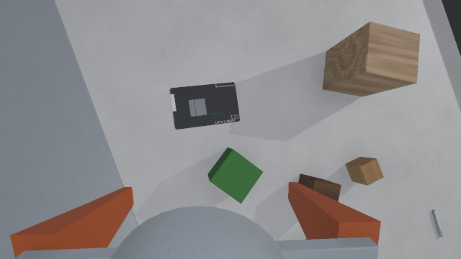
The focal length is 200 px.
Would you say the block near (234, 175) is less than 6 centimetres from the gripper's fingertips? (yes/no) no
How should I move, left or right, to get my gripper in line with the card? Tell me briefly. Left!
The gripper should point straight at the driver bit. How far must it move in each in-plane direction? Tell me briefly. Slide 34.1 centimetres right and 12.9 centimetres down.
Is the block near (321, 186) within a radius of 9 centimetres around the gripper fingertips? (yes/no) no
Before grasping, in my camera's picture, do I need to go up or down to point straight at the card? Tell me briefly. Nudge it up.
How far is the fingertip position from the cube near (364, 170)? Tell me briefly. It's 22.9 centimetres.
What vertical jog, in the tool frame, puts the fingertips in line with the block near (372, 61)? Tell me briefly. You need 10.5 centimetres up.
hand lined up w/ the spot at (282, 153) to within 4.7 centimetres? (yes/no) no
